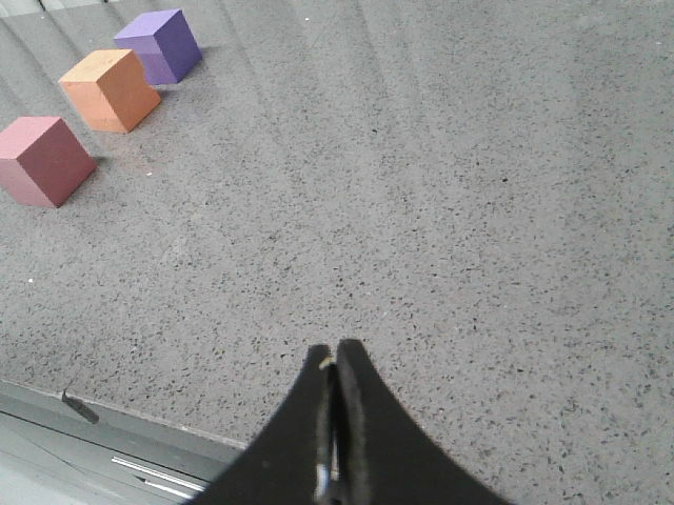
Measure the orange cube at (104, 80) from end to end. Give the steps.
Actual span ≈ 8.6 cm
Edge pixels: (86, 56), (137, 123)
Apparent span = √((137 - 86)² + (123 - 56)²) = 84 px
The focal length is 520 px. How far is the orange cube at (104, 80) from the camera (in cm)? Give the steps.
Depth = focal length × actual span / apparent span = 520 × 8.6 / 84 = 53.2 cm
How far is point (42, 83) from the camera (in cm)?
71.3
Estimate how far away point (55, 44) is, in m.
0.814
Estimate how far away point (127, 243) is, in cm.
41.9
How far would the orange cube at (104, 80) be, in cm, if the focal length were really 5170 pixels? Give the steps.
Depth = focal length × actual span / apparent span = 5170 × 8.6 / 84 = 529.3 cm
